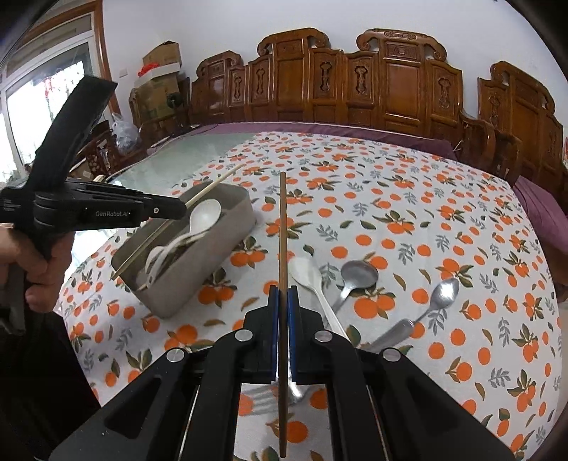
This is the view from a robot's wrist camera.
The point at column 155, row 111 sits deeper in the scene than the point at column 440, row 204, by 45.2 inches.
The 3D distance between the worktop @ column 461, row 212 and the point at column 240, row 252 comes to 15.1 inches.
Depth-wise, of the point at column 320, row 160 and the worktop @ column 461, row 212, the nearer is the worktop @ column 461, row 212.
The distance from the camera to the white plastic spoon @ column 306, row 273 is 9.9 inches.
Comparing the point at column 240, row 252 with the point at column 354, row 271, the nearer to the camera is the point at column 354, row 271.
